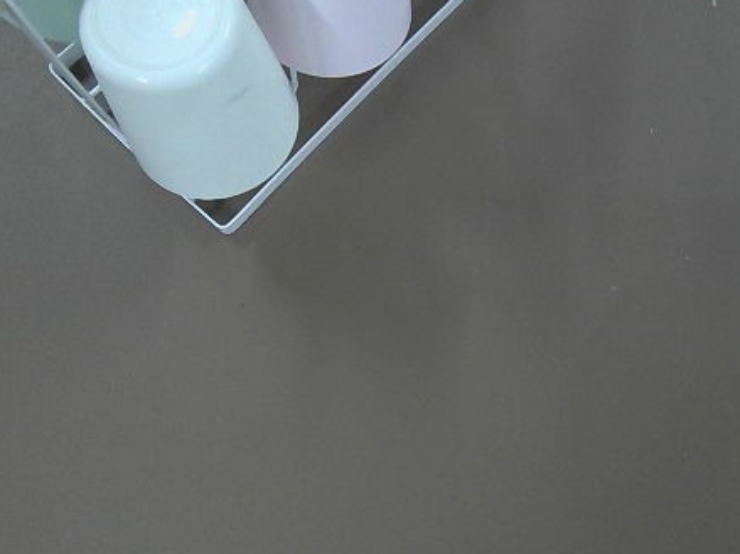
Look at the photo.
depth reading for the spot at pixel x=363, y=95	443 mm
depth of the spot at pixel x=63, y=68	409 mm
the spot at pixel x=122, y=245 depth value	431 mm
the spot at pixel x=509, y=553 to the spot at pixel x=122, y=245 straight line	262 mm
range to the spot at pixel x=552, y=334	422 mm
